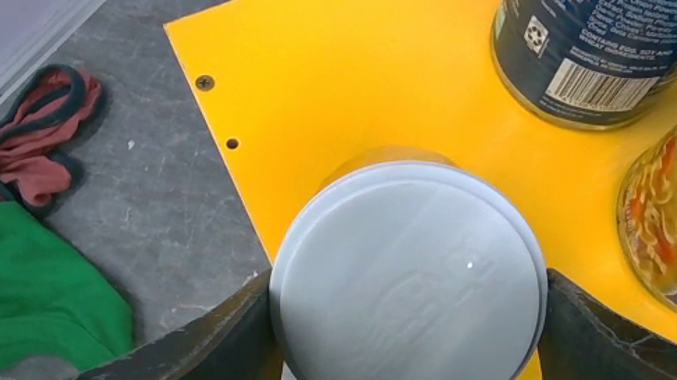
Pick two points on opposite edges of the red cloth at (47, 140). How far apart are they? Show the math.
Actual span: about 9.9 cm
Endpoints: (13, 106), (80, 173)
Span in pixels = sqrt((80 - 13)^2 + (173 - 106)^2) = 95 px
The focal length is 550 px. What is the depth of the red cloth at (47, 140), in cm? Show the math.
Depth = focal length * actual span / span in pixels = 550 * 9.9 / 95 = 57.3 cm
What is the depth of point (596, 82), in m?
0.206
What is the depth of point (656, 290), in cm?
21.4
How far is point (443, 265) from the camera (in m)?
0.126
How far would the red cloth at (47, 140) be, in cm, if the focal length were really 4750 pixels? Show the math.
Depth = focal length * actual span / span in pixels = 4750 * 9.9 / 95 = 495.0 cm
